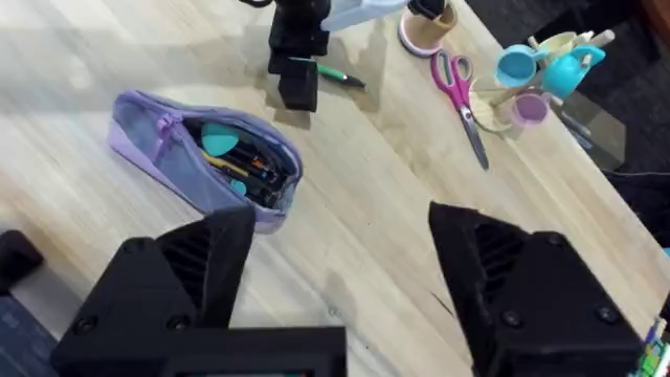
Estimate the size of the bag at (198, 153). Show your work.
Physical size ≈ 21.3 cm
Opposite edges: (110, 123), (295, 186)
Size in the image = √((295 - 110)² + (186 - 123)²) = 195 px
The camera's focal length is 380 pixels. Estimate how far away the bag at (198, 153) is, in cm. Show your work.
Distance from the camera = focal length · physical size / size in the image = 380 · 21.3 / 195 = 41.5 cm
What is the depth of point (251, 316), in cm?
45.7
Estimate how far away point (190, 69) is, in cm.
49.1
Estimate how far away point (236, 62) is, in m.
0.514
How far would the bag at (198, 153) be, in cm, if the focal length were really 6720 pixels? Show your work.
Distance from the camera = focal length · physical size / size in the image = 6720 · 21.3 / 195 = 734.0 cm
